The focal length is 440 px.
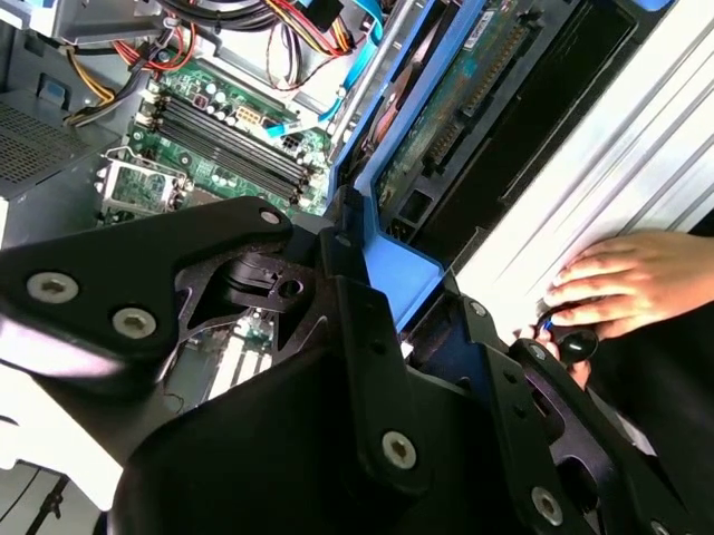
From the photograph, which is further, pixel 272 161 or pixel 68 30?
pixel 272 161

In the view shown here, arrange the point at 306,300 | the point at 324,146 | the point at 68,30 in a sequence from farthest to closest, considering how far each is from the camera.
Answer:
the point at 324,146 > the point at 68,30 > the point at 306,300

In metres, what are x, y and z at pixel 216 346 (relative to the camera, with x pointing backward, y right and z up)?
(-0.464, -0.146, -0.085)

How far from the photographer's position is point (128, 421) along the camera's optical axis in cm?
6.5

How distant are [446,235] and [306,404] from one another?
81mm

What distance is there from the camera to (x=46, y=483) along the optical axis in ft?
4.265

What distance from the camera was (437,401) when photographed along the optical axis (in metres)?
0.087

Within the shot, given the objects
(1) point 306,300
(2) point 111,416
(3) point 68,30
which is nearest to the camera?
(2) point 111,416

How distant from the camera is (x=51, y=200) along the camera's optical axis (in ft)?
1.048

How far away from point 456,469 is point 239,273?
6.3 cm

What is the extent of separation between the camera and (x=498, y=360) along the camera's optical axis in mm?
100

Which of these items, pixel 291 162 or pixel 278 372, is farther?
pixel 291 162

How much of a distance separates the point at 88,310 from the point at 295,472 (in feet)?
0.126

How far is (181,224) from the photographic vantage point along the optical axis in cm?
9.1

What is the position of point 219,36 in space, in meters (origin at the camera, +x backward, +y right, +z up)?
(-0.354, -0.110, 0.186)

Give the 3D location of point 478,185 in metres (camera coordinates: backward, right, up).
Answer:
(-0.130, 0.036, 0.024)

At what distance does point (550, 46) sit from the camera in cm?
11.2

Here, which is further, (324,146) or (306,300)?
(324,146)

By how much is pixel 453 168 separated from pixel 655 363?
519 millimetres

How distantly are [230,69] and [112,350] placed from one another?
0.356 meters

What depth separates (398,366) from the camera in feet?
0.267

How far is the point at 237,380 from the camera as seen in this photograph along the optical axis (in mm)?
443

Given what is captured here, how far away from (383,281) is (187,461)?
3.36 inches
